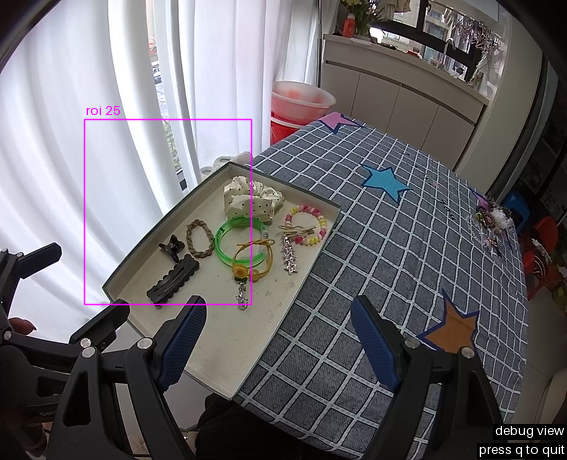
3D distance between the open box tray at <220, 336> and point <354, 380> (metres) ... 0.164
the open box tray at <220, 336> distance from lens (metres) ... 0.224
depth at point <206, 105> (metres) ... 0.697
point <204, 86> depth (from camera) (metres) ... 0.621
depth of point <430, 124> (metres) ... 1.032
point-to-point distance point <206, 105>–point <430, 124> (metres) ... 1.368
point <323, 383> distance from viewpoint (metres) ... 0.201
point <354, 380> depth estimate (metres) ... 0.201
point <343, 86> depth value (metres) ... 1.209
